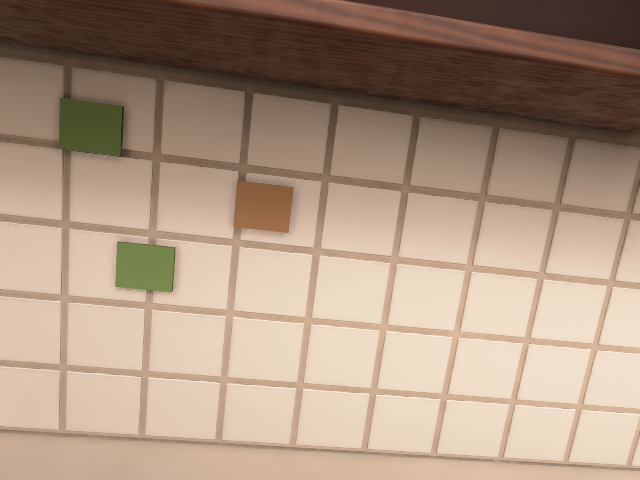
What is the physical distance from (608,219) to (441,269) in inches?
16.09

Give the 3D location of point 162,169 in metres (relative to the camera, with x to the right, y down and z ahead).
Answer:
(-0.331, -0.148, 0.827)

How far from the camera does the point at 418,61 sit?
1.845 feet

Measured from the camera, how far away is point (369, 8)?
47.6cm

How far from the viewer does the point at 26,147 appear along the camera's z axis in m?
0.800

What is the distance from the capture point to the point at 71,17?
56.1 centimetres

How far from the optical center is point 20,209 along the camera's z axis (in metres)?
0.820

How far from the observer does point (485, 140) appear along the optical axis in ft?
2.837

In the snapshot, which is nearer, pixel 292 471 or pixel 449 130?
pixel 449 130

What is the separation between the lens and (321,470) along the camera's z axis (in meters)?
1.003

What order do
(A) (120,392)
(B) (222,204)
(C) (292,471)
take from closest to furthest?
(B) (222,204)
(A) (120,392)
(C) (292,471)

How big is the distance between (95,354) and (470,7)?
1089mm

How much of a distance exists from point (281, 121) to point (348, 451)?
81.9cm

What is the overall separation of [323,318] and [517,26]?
0.740m

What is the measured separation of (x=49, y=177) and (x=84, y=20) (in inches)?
14.94

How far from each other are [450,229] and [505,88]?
0.335 metres

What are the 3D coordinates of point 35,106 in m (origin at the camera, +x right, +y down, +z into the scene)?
(-0.570, -0.267, 0.788)

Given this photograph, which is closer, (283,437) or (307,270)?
(307,270)

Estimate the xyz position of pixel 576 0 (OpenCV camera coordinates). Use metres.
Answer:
(0.522, -0.488, 0.801)

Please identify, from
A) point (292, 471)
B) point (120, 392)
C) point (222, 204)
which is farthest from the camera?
point (292, 471)

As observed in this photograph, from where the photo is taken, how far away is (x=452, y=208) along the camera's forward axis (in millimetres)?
886

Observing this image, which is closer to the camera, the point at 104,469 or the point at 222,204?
the point at 222,204

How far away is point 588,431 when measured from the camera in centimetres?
101.5
